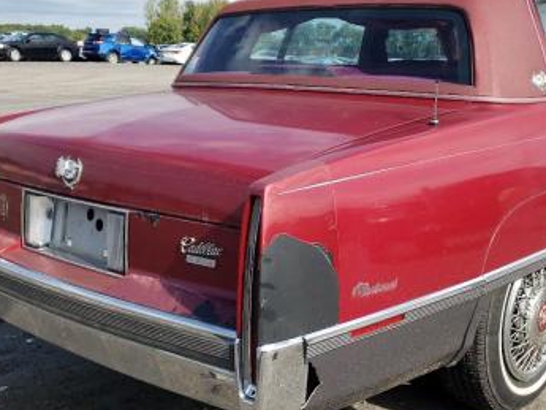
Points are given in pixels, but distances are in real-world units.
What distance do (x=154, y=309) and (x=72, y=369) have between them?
1.44 m

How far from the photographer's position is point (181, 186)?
2618 mm

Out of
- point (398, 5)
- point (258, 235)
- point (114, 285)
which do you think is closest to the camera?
point (258, 235)

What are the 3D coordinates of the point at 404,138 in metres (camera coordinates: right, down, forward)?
(0.41, -0.21, 2.68)

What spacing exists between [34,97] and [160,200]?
15.8 meters

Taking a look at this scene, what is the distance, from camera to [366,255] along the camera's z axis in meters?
2.45

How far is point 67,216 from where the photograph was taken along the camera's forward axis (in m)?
2.98

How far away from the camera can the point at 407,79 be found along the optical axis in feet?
10.9

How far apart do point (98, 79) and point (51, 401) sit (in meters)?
21.7

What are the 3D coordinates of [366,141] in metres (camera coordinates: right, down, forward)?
(0.29, -0.20, 2.68)

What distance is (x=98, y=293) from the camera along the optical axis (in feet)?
8.99

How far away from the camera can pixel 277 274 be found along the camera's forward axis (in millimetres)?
2273

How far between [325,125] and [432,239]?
0.60m

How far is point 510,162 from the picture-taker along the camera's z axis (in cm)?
293

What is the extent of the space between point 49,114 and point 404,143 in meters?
1.57

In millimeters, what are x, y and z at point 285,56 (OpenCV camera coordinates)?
(58, -667, 3834)

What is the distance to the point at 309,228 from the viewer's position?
2322 mm

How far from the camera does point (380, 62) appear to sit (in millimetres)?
3469

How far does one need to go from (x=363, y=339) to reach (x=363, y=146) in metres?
0.58

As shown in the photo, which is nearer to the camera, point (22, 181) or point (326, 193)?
point (326, 193)

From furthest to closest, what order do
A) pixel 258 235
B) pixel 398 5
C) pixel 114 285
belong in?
pixel 398 5
pixel 114 285
pixel 258 235

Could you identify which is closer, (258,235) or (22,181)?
(258,235)
